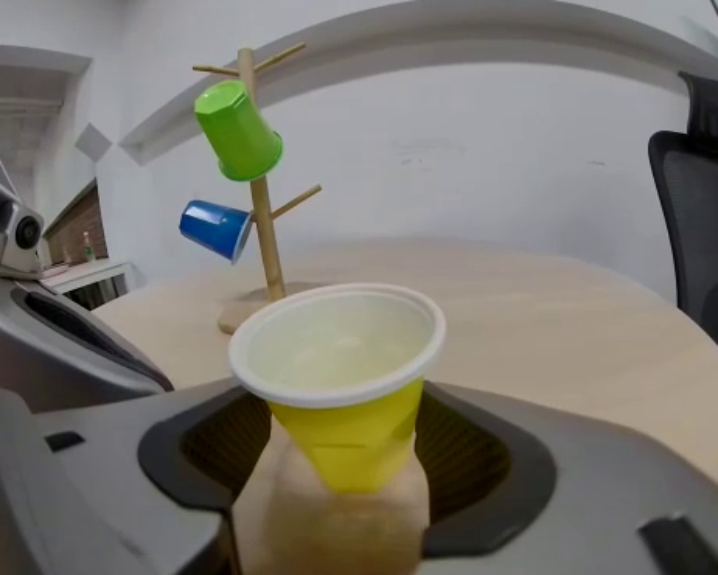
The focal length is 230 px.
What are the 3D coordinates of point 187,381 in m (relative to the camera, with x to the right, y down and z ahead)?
(-0.148, 0.087, 0.171)

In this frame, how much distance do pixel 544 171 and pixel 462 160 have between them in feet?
0.926

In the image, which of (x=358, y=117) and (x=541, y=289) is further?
(x=358, y=117)

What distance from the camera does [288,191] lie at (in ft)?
2.786

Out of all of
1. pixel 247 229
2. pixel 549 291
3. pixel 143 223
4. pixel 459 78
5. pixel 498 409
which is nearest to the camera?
pixel 498 409

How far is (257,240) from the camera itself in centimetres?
95.9

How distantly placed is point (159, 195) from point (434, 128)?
1.490m

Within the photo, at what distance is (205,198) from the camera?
3.151ft

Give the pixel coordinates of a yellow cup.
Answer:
(341,381)

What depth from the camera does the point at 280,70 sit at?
0.666m

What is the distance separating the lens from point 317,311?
11.6 cm

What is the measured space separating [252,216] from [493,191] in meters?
0.743

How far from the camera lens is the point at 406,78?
0.602 metres

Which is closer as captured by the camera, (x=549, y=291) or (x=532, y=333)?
(x=532, y=333)

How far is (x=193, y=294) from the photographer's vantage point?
0.390 m

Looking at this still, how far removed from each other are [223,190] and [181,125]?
49.3 cm

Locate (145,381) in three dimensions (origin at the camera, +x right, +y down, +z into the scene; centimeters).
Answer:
(-8.5, 4.1, 7.2)

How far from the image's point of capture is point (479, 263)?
427 millimetres
